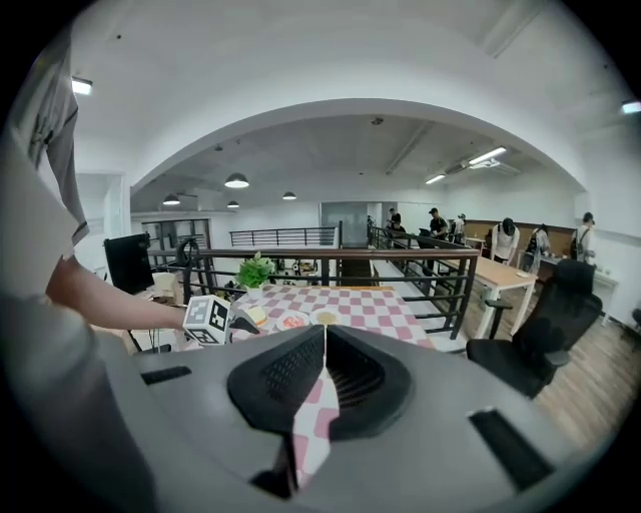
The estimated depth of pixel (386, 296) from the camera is 89cm.
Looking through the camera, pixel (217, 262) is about 541cm away.
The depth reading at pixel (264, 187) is 610cm.
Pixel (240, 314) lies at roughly 35cm from the camera.
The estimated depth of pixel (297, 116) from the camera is 103cm.
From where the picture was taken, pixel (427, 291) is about 217cm away.
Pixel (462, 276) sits 105cm from the camera.
